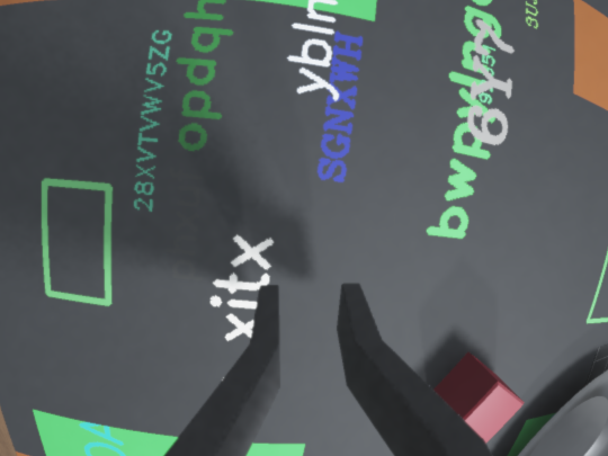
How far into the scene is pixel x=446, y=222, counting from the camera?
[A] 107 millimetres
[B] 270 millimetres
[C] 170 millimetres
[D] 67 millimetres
[C]

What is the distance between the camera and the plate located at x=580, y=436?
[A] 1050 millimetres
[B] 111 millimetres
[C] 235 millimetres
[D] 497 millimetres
[C]

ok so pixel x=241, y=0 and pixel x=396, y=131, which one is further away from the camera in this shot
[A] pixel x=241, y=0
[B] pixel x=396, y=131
[B]

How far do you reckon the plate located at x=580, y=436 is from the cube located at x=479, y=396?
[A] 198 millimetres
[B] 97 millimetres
[A]

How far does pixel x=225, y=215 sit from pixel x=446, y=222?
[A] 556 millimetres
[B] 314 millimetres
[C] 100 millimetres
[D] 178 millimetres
[C]

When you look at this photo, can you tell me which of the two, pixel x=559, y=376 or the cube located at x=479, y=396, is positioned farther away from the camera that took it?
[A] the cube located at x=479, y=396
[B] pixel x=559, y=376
[B]

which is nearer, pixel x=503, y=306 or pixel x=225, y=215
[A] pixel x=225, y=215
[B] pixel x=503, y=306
[A]

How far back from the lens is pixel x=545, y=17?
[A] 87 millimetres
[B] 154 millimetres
[B]

